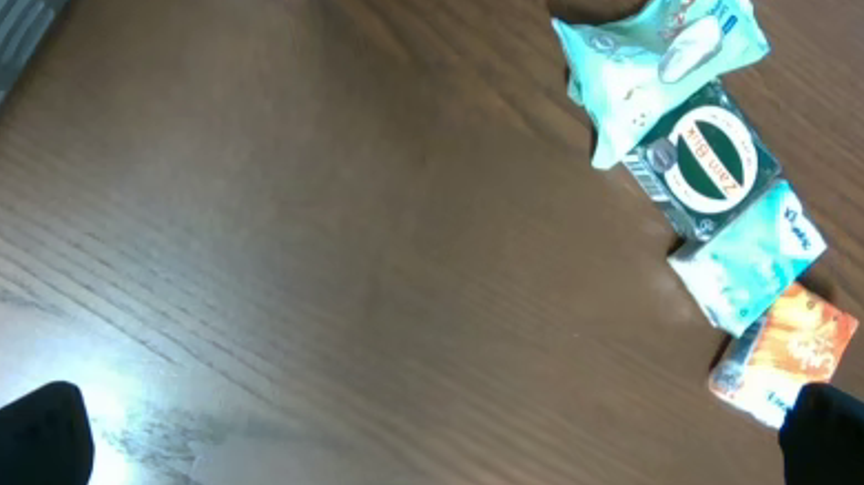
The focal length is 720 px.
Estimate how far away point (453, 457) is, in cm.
36.8
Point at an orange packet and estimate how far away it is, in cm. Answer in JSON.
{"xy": [787, 351], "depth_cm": 38.2}
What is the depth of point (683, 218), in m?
0.38
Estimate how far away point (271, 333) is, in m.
0.35
